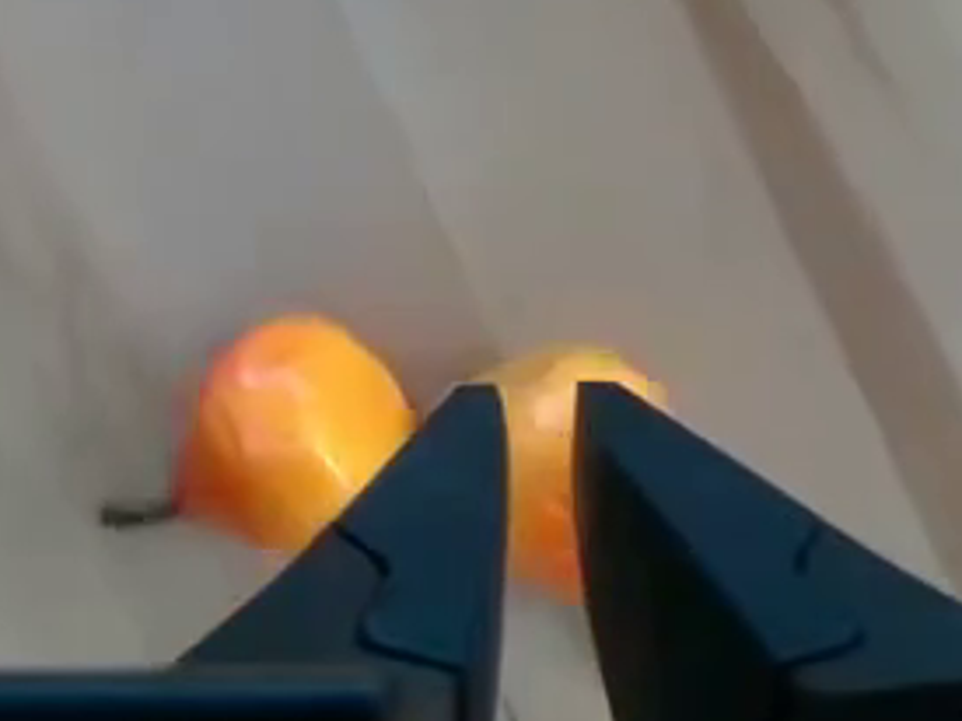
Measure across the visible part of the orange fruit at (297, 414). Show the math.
Physical size ~ 3.1 cm
Edge pixels: (203, 517), (363, 345)
Apparent size = sqrt((363 - 203)**2 + (517 - 345)**2) = 235 px
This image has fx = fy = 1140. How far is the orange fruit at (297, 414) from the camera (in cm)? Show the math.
Distance = focal length * physical size / apparent size = 1140 * 3.1 / 235 = 15.0 cm
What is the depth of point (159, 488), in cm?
16.8
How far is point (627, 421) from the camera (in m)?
0.094
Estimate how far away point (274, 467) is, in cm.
14.2
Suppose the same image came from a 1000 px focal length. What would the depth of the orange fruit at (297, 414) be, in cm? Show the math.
Distance = focal length * physical size / apparent size = 1000 * 3.1 / 235 = 13.2 cm
